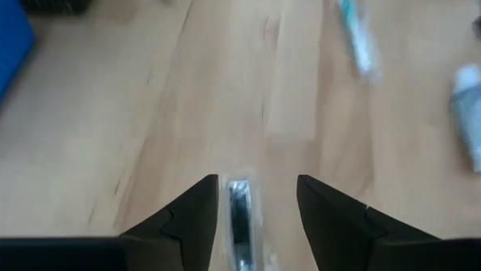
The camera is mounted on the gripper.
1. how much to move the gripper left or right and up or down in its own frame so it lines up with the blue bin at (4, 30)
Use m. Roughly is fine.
To center the blue bin at (4, 30) on the tool axis, the gripper moves 0.17 m to the left and 0.07 m up.
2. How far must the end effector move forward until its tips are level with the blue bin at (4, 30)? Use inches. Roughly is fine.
The forward distance from the fingertips along the gripper's axis to the blue bin at (4, 30) is 4 in.
